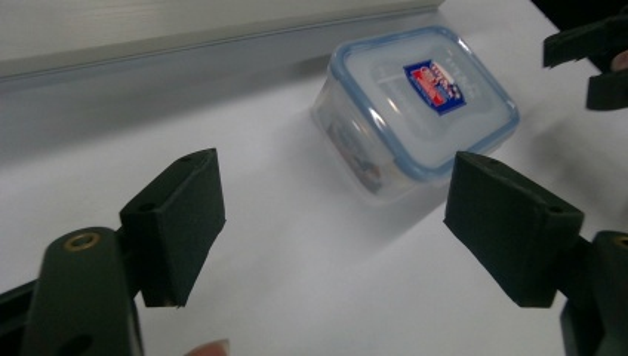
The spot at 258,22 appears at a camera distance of 0.217 meters.
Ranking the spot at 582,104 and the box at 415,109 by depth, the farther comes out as the spot at 582,104.
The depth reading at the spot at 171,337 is 0.132 meters.
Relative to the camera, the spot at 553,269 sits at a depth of 0.075 meters.
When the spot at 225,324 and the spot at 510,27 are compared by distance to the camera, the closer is the spot at 225,324.
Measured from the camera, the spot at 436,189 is 0.226 meters away.
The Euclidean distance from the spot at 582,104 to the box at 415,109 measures 0.333 meters.
